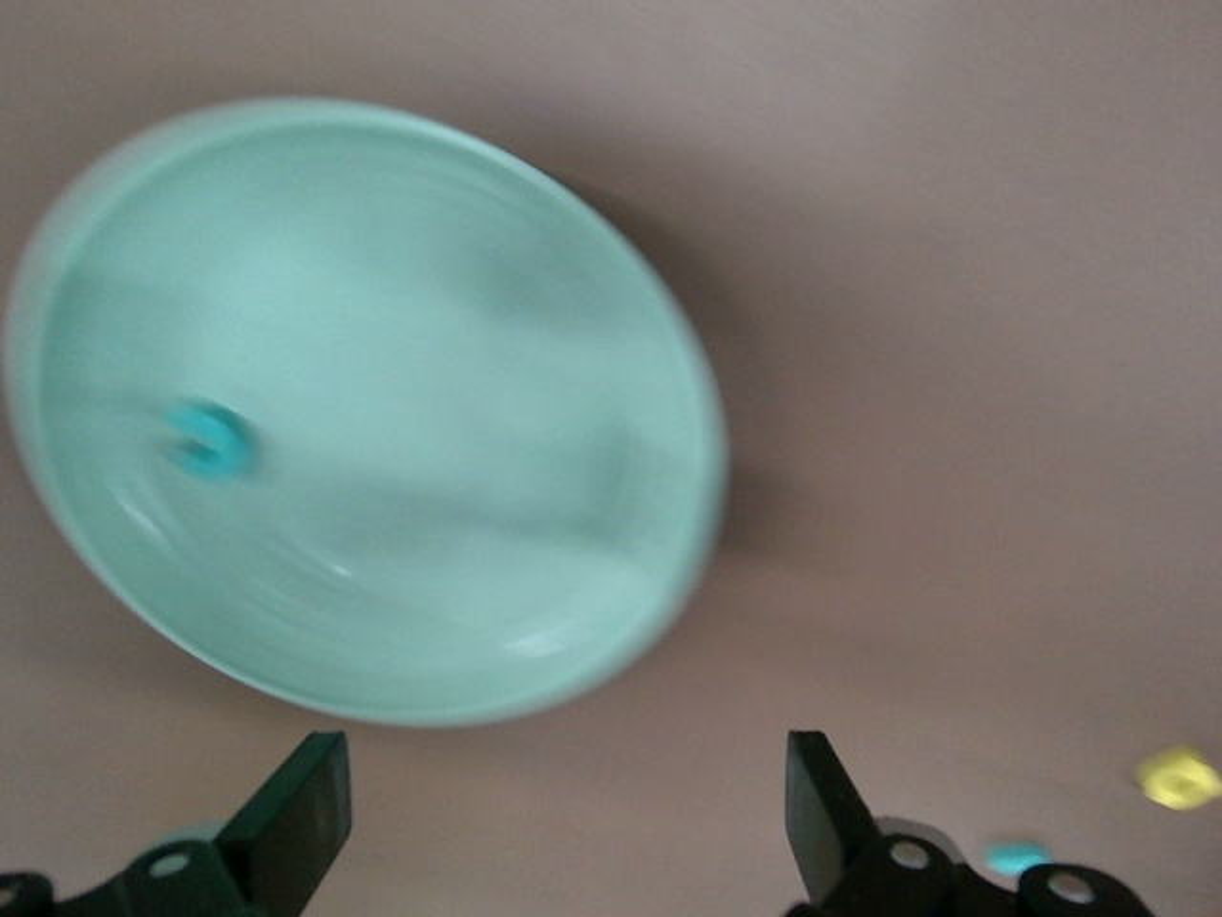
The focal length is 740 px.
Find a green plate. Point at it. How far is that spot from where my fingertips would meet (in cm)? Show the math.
Where the fingertips would meet: at (570, 746), depth ≈ 16.4 cm
Green plate: at (363, 409), depth ≈ 22.7 cm
Forward = object depth − fingertip depth = 22.7 − 16.4 = 6.3 cm
Right of the fingertips ≈ -6.7 cm
Down from the fingertips ≈ -8.0 cm
Total distance = √(forward² + right² + down²) = √(6.3² + (-6.7)² + (-8.0)²) = 12.2 cm
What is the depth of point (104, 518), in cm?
22.5
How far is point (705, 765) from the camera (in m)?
0.311
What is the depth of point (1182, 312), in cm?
22.1
